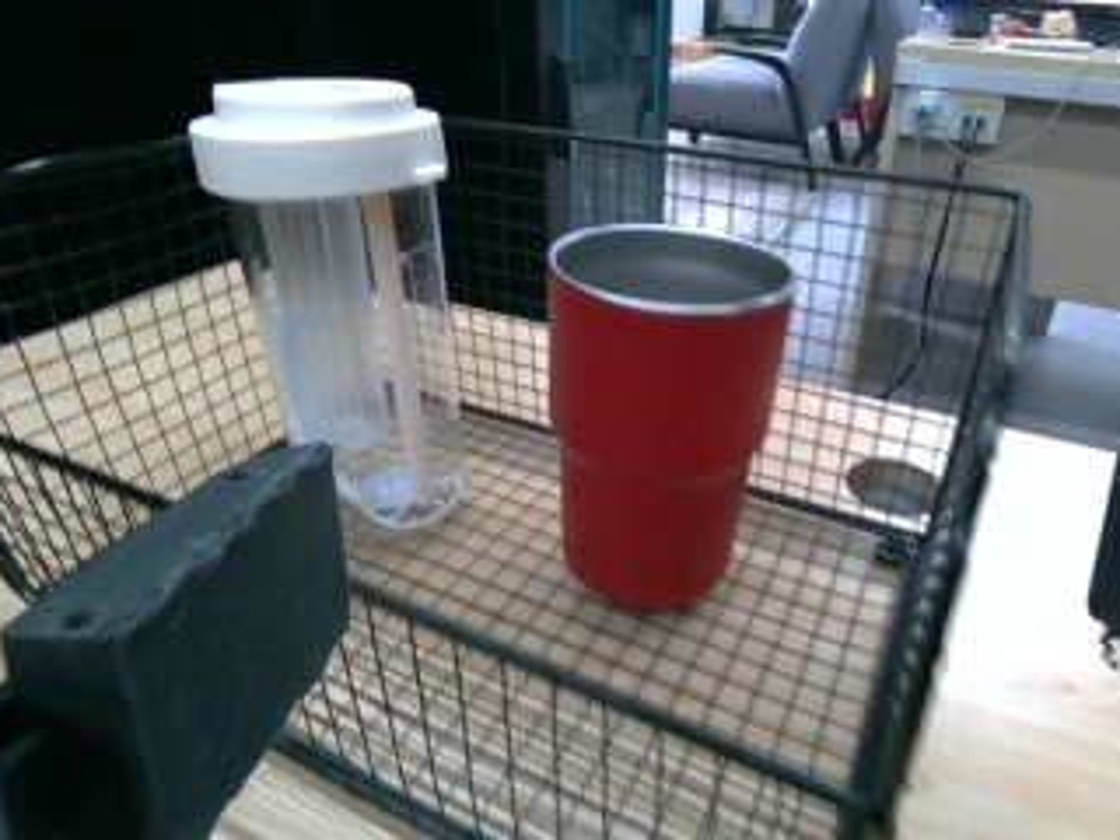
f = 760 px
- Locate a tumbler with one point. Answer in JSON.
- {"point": [341, 299]}
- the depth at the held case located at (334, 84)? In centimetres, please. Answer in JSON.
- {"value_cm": null}
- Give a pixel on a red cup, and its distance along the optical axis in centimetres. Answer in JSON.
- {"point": [666, 421], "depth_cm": 24.1}
